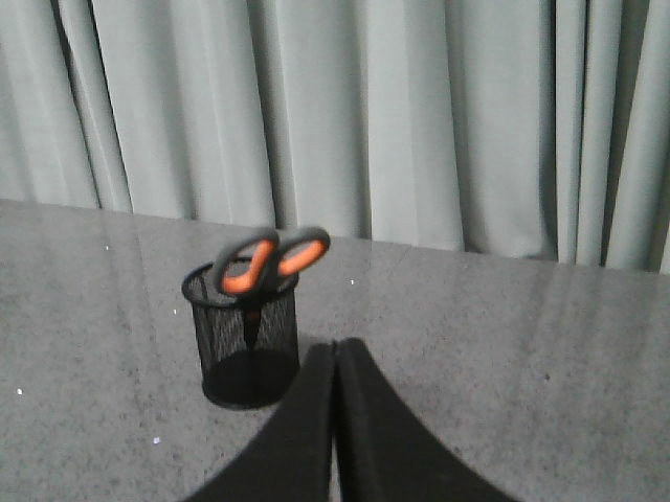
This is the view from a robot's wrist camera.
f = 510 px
Q1. I want to know how far the surface at <173, 92> is from the camera.
A: 0.794 m B: 1.205 m
A1. A

Q2. I want to know how far the surface at <292, 328> is from the camera.
A: 0.609 m B: 0.407 m C: 0.272 m D: 0.182 m
A2. B

Q3. I want to know how far the surface at <552, 116> is from the camera.
A: 0.612 m B: 0.898 m
A3. A

Q4. I want to know how far the surface at <418, 60> is from the camera.
A: 0.603 m B: 0.982 m
A4. A

